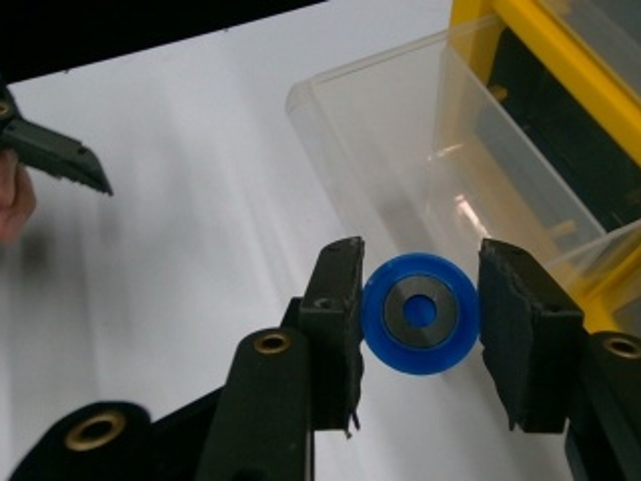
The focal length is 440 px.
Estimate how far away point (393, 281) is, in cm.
8.7
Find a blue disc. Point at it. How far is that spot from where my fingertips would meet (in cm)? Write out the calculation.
Where the fingertips would meet: at (412, 265), depth ≈ 11.2 cm
Blue disc: at (421, 299), depth ≈ 8.7 cm
Forward = object depth - fingertip depth = 8.7 - 11.2 = -2.5 cm
Right of the fingertips ≈ 0.0 cm
Down from the fingertips ≈ 0.5 cm
Straight-line distance = √(forward² + right² + down²) = √((-2.5)² + 0.0² + 0.5²) = 2.5 cm
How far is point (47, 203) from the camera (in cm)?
28.5
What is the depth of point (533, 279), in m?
0.079
